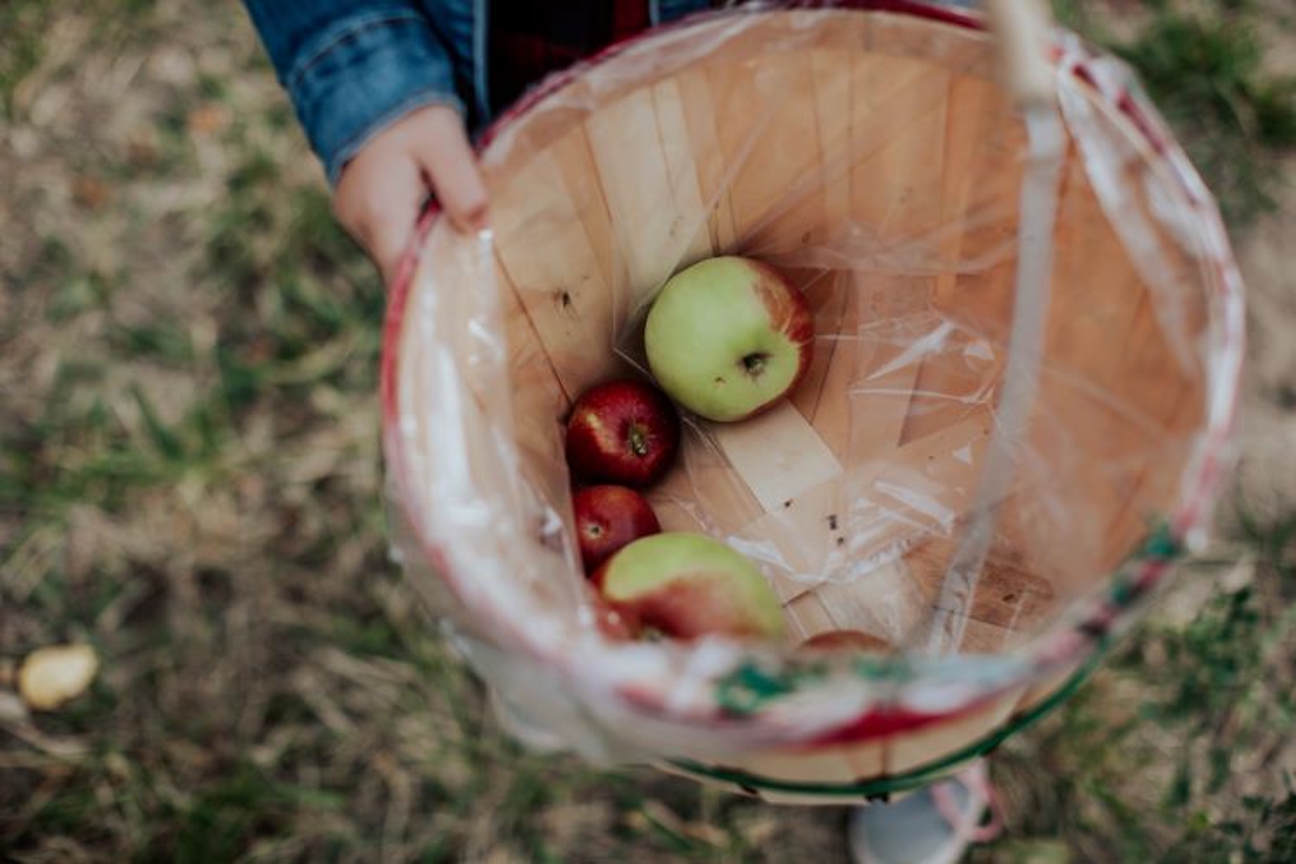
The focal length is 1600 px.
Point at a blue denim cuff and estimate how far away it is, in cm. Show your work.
Pixel: (367, 82)
Opposite edges: (301, 123), (434, 37)
Size in pixels = √((434 - 301)² + (123 - 37)²) = 158 px
Real size ≈ 8.5 cm
Distance = focal length × real size / size in pixels = 1600 × 8.5 / 158 = 86.1 cm
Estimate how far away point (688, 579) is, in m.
0.76
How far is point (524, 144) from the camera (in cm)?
76.8
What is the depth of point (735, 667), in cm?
61.2
